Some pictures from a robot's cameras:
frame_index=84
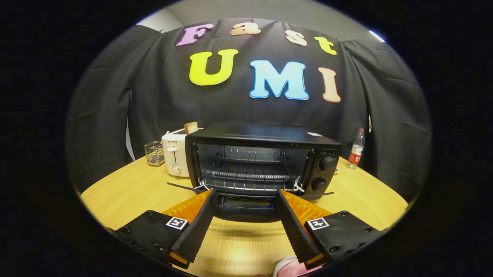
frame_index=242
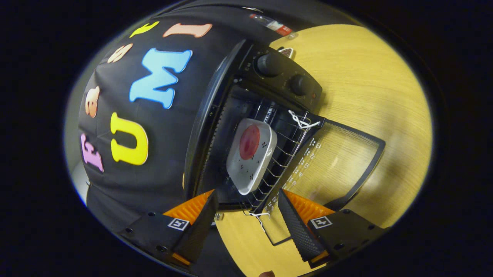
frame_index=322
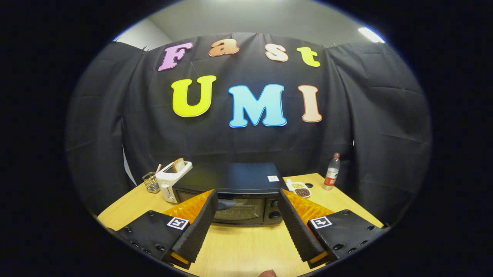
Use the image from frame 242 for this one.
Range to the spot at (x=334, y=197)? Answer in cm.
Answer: Approx. 13 cm.
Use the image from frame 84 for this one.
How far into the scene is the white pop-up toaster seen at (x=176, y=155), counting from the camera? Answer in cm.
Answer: Approx. 32 cm.
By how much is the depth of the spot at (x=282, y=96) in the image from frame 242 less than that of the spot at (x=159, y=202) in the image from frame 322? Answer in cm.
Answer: 17 cm.
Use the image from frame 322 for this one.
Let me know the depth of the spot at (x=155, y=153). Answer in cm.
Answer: Approx. 73 cm.
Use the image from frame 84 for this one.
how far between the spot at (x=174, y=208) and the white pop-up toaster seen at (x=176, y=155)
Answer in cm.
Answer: Approx. 28 cm.
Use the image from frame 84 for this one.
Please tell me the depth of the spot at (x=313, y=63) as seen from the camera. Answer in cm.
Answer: Approx. 60 cm.
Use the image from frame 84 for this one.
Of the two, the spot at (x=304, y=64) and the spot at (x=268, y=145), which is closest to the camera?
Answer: The spot at (x=268, y=145).
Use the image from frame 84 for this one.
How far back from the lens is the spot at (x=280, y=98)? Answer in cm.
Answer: Approx. 65 cm.
